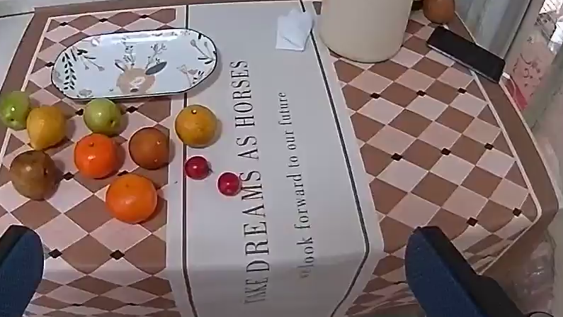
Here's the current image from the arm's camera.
Measured end to end, the patterned oval plate is approximately 27.9 centimeters.
The picture puts the small red fruit at 197,167 at a depth of 56.7 centimeters.
Between the brown fruit at 35,177 and the patterned oval plate, the greater distance from the camera belongs to the patterned oval plate.
